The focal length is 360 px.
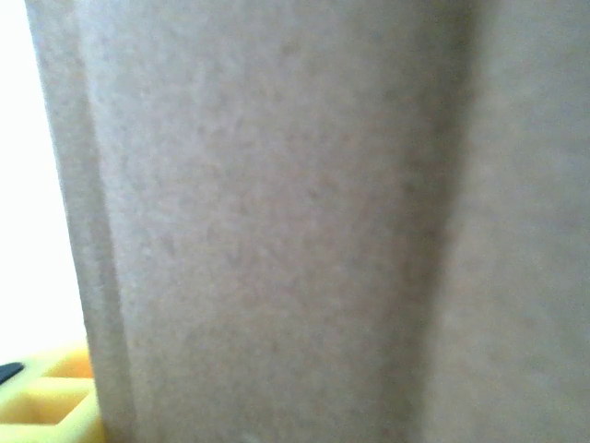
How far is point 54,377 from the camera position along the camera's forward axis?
0.203 feet

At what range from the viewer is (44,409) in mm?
60

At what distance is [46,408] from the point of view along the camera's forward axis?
0.197 feet

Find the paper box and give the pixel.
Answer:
(277, 222)

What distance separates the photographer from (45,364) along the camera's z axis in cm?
6.3
